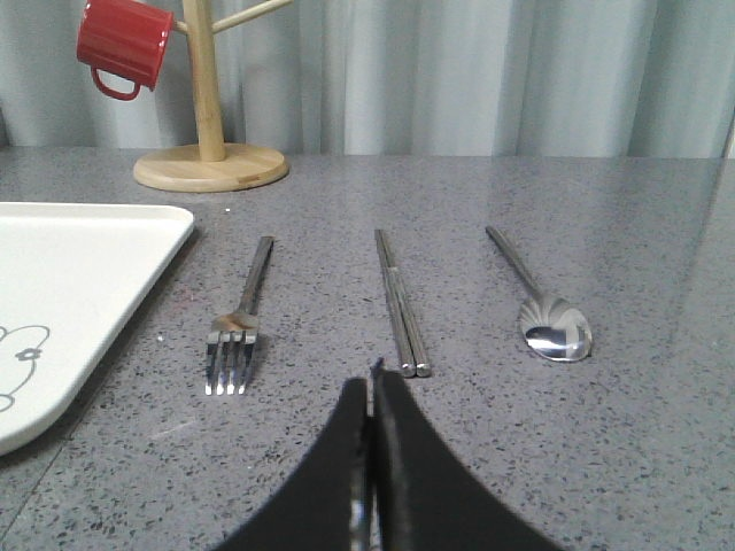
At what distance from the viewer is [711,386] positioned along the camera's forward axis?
271 millimetres

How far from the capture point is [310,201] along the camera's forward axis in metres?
0.502

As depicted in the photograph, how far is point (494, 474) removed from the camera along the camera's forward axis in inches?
8.59

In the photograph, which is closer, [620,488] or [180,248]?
[620,488]

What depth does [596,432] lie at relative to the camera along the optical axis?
241mm

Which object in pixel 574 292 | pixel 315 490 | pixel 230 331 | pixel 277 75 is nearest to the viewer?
pixel 315 490

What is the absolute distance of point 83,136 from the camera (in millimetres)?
670

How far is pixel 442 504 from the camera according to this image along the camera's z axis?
70 mm

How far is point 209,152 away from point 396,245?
9.77 inches

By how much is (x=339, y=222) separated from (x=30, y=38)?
42.9 cm

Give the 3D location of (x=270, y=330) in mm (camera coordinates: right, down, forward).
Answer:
(-51, 37, 309)

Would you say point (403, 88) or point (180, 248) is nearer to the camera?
point (180, 248)

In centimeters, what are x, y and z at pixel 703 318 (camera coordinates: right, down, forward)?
(19.6, 3.2, 32.9)

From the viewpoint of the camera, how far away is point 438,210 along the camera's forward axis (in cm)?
48.6

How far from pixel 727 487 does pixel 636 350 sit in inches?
3.62

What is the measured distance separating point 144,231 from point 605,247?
34.3 centimetres

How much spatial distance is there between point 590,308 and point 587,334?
0.045 meters

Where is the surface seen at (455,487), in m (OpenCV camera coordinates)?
(0.012, 0.029, 0.074)

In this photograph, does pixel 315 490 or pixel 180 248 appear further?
pixel 180 248

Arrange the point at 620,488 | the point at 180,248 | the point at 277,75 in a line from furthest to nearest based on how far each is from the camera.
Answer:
the point at 277,75, the point at 180,248, the point at 620,488

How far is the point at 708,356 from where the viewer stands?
0.293 m

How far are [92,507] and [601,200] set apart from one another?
46.6 cm

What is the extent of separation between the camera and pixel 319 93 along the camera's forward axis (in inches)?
25.18
